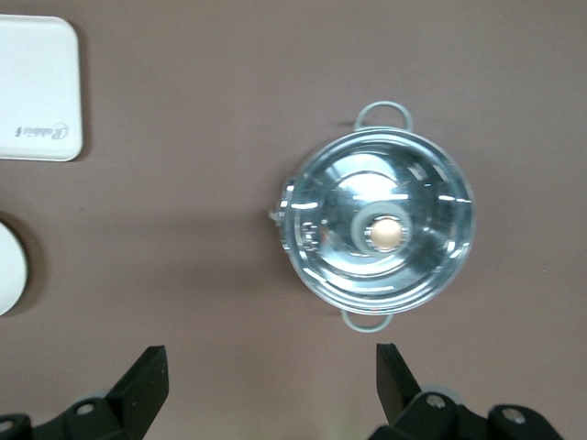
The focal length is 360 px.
Question: To center the gripper's aim on the pot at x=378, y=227, which vertical direction in the camera picture?
Answer: Up.

Question: Could you work out how far sideways the hand must move to line up with the pot (meters)?
Answer: 0.106 m right.

